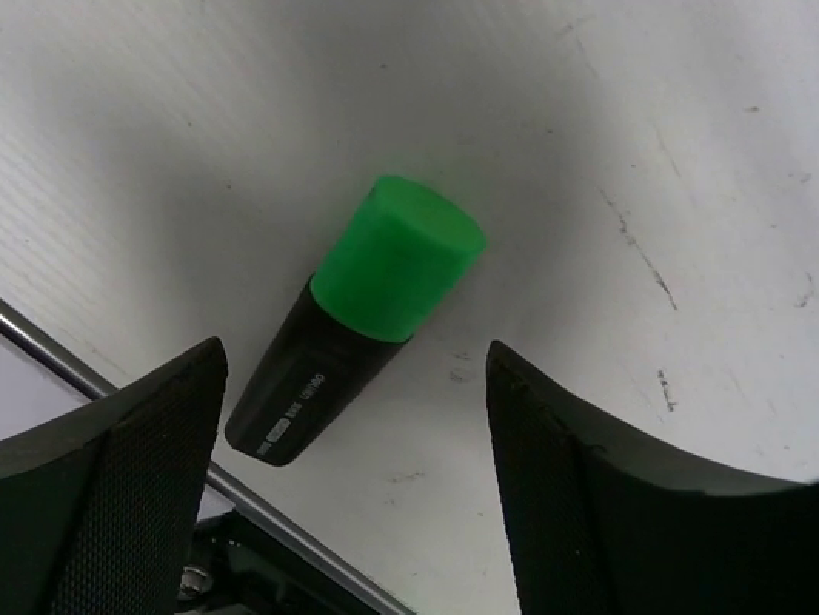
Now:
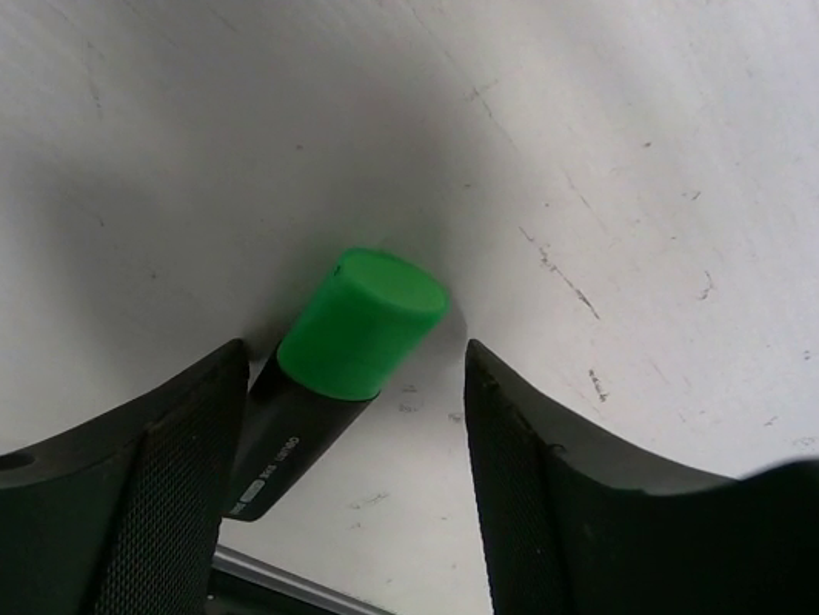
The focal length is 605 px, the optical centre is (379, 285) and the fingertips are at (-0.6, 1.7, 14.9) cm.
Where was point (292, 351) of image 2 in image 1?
[324, 279]
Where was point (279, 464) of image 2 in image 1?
[304, 404]
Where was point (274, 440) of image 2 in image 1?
[299, 376]
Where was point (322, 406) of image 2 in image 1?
[350, 342]
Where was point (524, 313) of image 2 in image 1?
[591, 289]
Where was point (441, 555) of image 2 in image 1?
[473, 557]
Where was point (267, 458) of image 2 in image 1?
[292, 395]
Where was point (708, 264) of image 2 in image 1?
[812, 265]
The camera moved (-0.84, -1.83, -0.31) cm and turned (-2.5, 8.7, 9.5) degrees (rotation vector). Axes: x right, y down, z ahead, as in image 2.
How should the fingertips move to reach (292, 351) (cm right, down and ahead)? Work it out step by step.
Match in image 1: (324, 279)
Lens distortion: small
Corrected for the turn = (324, 279) rotated by (2.5, -8.7, -9.5) degrees = (227, 269)
Shift in y = 269 − 351 = -82 px
Pixels from centre = 269 − 285 = -16 px
Depth = (focal length × move down − pixels from centre × move ahead) / shift = (605 × (-1.83) − (-16) × (-0.31)) / (-82) = (-1107.15 − 4.96) / (-82) = -1112.11 / (-82) = 13.6 cm
Right of the camera = (x − centre x) × depth / focal length = (292 − 379) × 13.6 / 605 = -2.0 cm
Down from the camera = (y − centre y) × depth / focal length = (351 − 285) × 13.6 / 605 = 1.5 cm
Offset = (right, down, depth) − fingertips = (-2.0, 1.5, 13.6) − (-0.6, 1.7, 14.9) = (-1.4, -0.2, -1.3) cm
Between the fingers? maybe
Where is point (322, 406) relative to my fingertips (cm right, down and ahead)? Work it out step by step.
Match in image 1: (350, 342)
Lens distortion: small
Corrected for the turn = (350, 342) rotated by (2.5, -8.7, -9.5) degrees = (265, 328)
Shift in y = 328 − 406 = -78 px
Pixels from centre = 328 − 285 = 43 px
Depth = (focal length × move down − pixels from centre × move ahead) / shift = (605 × (-1.83) − 43 × (-0.31)) / (-78) = (-1107.15 − (-13.33)) / (-78) = -1093.82 / (-78) = 14.0 cm
Right of the camera = (x − centre x) × depth / focal length = (322 − 379) × 14.0 / 605 = -1.3 cm
Down from the camera = (y − centre y) × depth / focal length = (406 − 285) × 14.0 / 605 = 2.8 cm
Offset = (right, down, depth) − fingertips = (-1.3, 2.8, 14.0) − (-0.6, 1.7, 14.9) = (-0.7, 1.1, -0.9) cm
Between the fingers? yes
